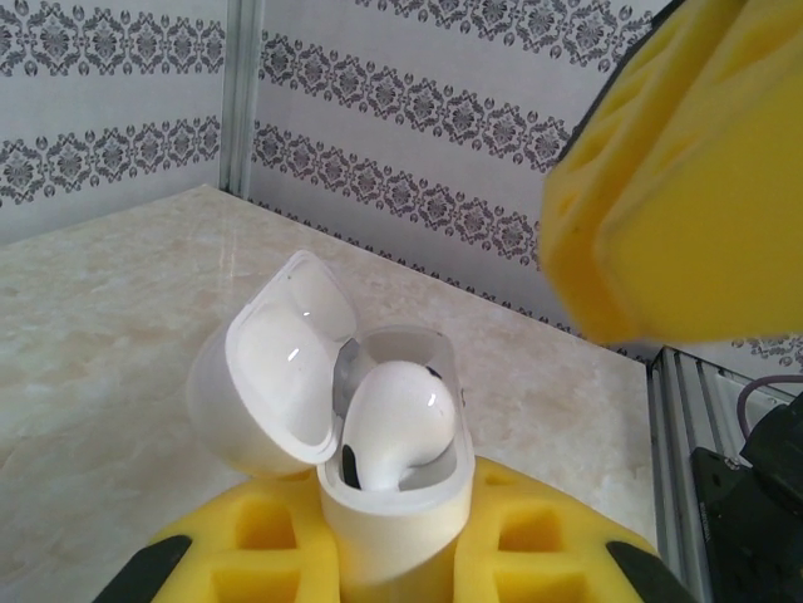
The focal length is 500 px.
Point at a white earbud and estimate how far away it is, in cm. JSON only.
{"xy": [399, 420], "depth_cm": 6.4}
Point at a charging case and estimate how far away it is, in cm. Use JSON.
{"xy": [277, 373], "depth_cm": 6.7}
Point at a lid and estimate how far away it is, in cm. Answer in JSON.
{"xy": [285, 339], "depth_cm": 7.4}
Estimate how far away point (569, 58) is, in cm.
59.3
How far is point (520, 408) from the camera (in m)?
0.501
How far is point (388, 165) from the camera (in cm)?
74.3
